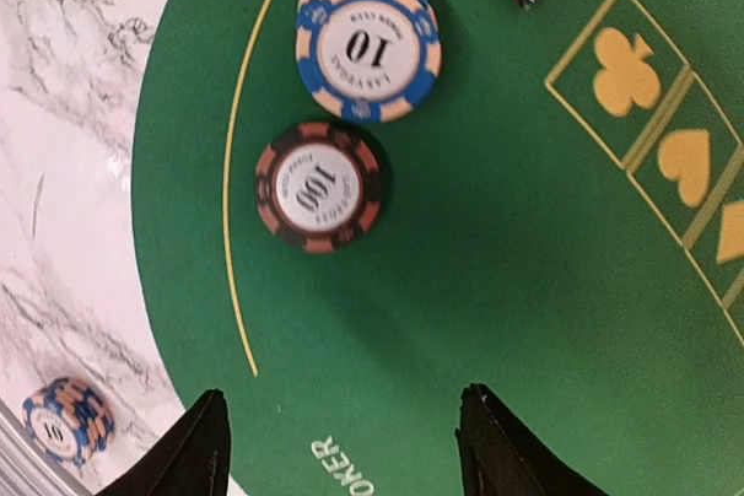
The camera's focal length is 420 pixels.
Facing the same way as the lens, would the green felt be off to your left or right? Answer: right
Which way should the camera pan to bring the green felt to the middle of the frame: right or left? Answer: right
